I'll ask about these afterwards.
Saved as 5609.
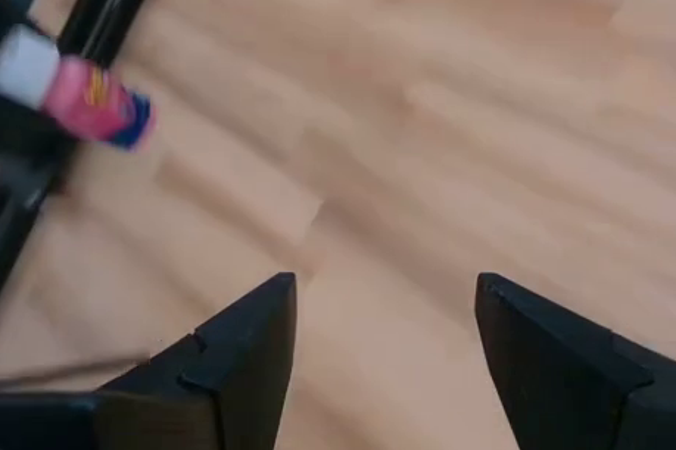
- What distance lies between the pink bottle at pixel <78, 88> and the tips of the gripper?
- Approximately 23.4 cm
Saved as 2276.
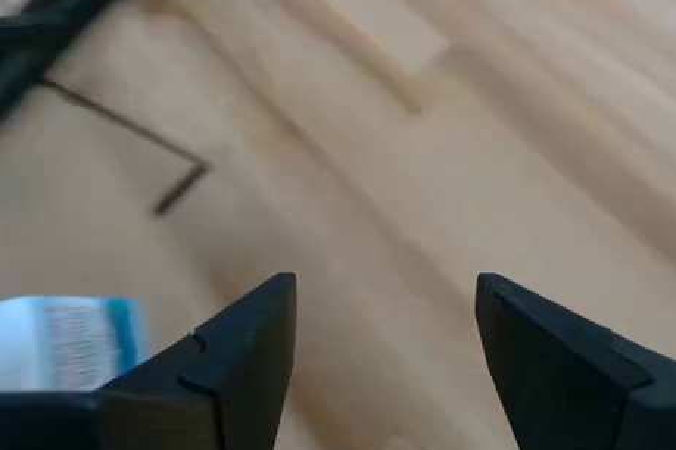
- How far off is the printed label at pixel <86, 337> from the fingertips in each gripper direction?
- 11.9 cm to the left, 6.3 cm down, 6.9 cm forward
